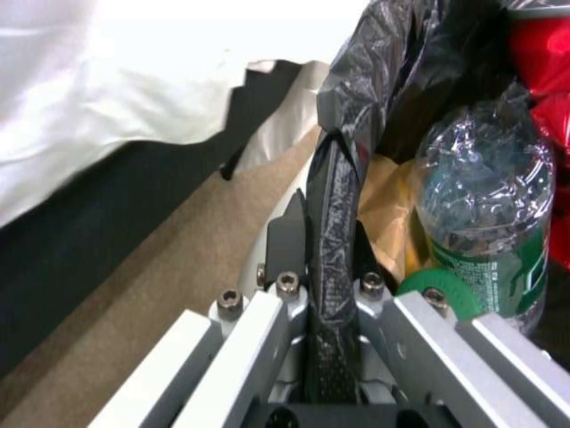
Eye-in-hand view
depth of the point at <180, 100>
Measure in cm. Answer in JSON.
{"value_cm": 17.7}
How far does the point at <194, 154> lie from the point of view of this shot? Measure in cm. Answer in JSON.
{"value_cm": 33.7}
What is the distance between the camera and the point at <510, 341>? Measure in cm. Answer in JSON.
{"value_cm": 7.1}
